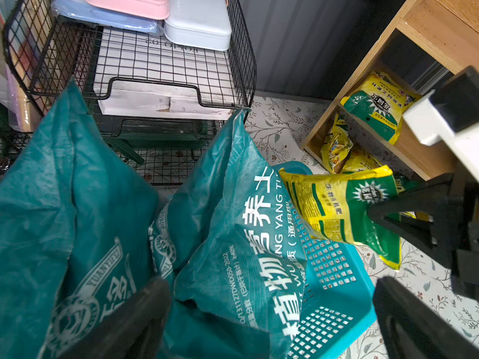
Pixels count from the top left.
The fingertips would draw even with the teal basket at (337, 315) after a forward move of 14 cm.
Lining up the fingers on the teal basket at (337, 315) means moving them 11 cm right and 26 cm down.
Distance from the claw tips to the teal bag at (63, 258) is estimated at 11 cm.
